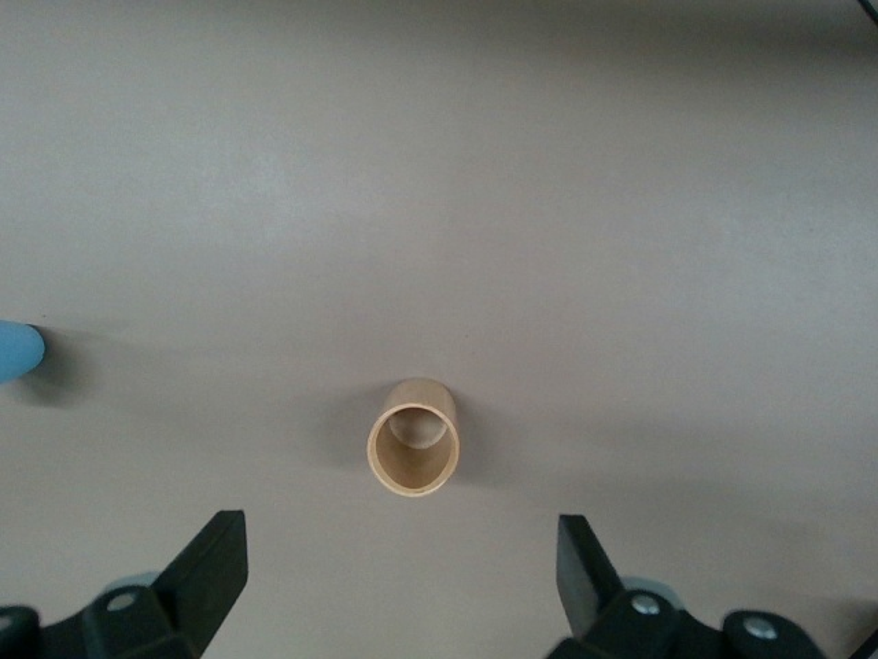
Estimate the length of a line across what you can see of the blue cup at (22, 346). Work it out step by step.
True size ≈ 5.5 cm
Edge pixels: (22, 324), (22, 375)
Size in pixels = 375 − 324 = 51 px
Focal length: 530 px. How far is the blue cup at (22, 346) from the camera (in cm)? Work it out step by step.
Depth = focal length × true size ÷ size in pixels = 530 × 5.5 ÷ 51 = 57.2 cm
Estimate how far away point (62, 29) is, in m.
0.551
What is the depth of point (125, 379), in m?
0.590
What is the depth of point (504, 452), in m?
0.584
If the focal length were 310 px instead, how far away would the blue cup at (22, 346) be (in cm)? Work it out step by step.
Depth = focal length × true size ÷ size in pixels = 310 × 5.5 ÷ 51 = 33.4 cm
